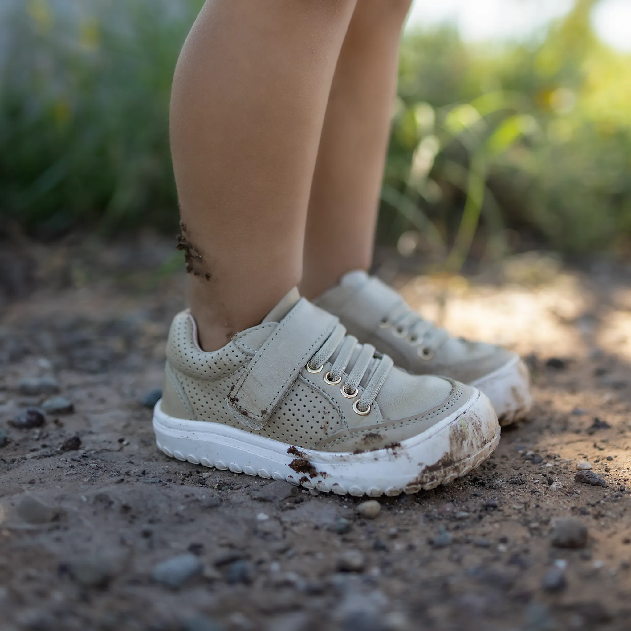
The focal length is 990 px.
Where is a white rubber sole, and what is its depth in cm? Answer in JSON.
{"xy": [340, 466], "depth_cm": 43.5}
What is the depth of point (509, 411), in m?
0.515
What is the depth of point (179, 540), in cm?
40.2
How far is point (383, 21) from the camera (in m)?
0.521
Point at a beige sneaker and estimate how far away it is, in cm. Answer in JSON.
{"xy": [317, 408], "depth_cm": 44.5}
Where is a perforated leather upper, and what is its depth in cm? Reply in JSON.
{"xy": [303, 399], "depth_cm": 44.6}
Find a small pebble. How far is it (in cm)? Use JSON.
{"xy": [177, 570], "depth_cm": 37.9}
